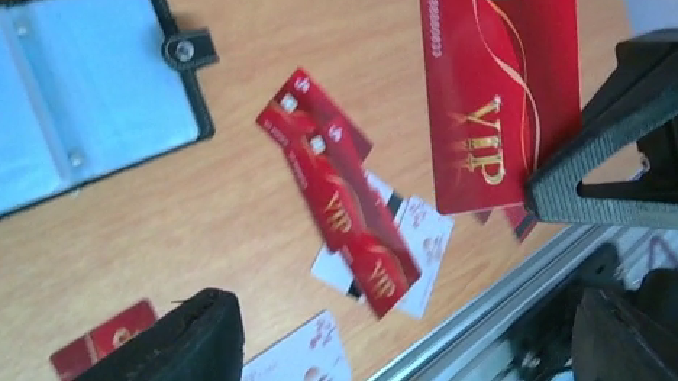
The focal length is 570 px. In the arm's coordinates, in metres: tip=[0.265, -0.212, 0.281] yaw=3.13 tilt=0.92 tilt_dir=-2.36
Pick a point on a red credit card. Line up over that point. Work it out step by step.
Red credit card: at (497, 6)
Going straight down, the gripper lands at: (57, 237)
Error right in the picture: about 0.072 m
Error up in the picture: about 0.082 m
Picture right, in the arm's axes = (cos(yaw), sin(yaw)) = (cos(3.13), sin(3.13)) = (-1.000, 0.012)
Picture up, in the arm's axes = (-sin(yaw), cos(yaw)) = (-0.012, -1.000)
Move = error right * picture right + error up * picture up = 0.072 * (-1.000, 0.012) + 0.082 * (-0.012, -1.000) = (-0.073, -0.081) m
New position = tip + move = (0.265, -0.212) + (-0.073, -0.081) = (0.192, -0.293) m
Length of the move = sqrt((-0.073)^2 + (-0.081)^2) = 0.109 m
Already lined up (within 0.02 m)? 0.109 >= 0.02, so no
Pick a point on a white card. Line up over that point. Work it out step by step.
White card: at (300, 373)
Going straight down, the gripper lands at: (57, 237)
Error right in the picture: about 0.152 m
Error up in the picture: about -0.094 m
Picture right, in the arm's axes = (cos(yaw), sin(yaw)) = (cos(3.13), sin(3.13)) = (-1.000, 0.012)
Picture up, in the arm's axes = (-sin(yaw), cos(yaw)) = (-0.012, -1.000)
Move = error right * picture right + error up * picture up = 0.152 * (-1.000, 0.012) + (-0.094) * (-0.012, -1.000) = (-0.151, 0.096) m
New position = tip + move = (0.265, -0.212) + (-0.151, 0.096) = (0.114, -0.116) m
Length of the move = sqrt((-0.151)^2 + 0.096^2) = 0.179 m
Already lined up (within 0.02 m)? 0.179 >= 0.02, so no
